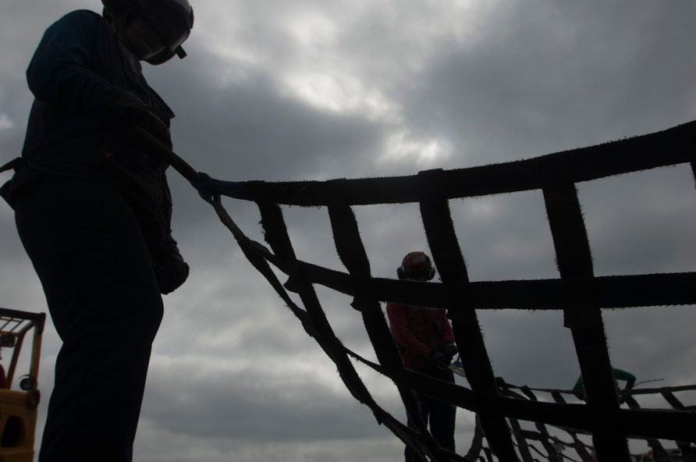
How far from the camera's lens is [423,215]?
4.57 feet

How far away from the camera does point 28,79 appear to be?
6.55ft

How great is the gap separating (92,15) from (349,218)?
1.46m

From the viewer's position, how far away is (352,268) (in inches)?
60.7

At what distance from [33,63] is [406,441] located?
182 centimetres

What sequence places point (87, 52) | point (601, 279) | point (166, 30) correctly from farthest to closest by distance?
point (166, 30) > point (87, 52) > point (601, 279)

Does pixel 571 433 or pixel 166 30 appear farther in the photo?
pixel 571 433

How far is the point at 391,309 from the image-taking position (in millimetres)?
5385

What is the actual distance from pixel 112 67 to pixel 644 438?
2.06 metres

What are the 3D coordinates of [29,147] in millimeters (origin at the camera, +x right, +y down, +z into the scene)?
(-1111, -292, 2056)

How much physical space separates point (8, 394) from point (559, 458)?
18.4ft

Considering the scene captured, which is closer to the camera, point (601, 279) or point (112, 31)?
point (601, 279)

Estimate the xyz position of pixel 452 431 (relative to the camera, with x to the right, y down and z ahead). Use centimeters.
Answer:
(87, 167, 498)

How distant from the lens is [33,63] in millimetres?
1989

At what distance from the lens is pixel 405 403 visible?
186cm

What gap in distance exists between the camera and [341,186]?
154 cm

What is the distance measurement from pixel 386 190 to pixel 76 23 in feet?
4.81

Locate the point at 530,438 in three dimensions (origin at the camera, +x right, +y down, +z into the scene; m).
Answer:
(1.60, 1.81, 5.24)

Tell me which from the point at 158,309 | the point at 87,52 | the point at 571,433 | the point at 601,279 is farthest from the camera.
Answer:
the point at 571,433

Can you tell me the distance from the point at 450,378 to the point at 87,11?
14.1ft

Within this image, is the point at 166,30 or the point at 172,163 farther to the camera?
the point at 166,30

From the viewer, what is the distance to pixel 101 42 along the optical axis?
7.26ft

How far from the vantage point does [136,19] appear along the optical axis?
255 centimetres
